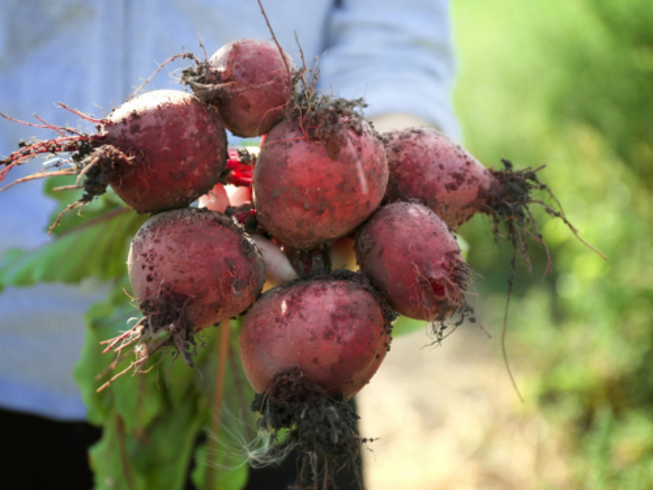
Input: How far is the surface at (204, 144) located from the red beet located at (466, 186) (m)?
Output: 0.14
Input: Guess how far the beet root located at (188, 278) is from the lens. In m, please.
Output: 0.36
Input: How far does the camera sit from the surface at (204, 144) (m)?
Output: 0.36
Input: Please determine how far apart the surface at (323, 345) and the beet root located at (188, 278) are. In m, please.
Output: 0.06
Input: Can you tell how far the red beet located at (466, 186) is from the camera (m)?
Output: 0.42
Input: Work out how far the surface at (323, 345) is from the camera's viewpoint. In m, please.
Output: 0.36
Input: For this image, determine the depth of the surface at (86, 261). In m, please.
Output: 0.51
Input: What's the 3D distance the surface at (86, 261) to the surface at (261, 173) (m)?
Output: 0.18
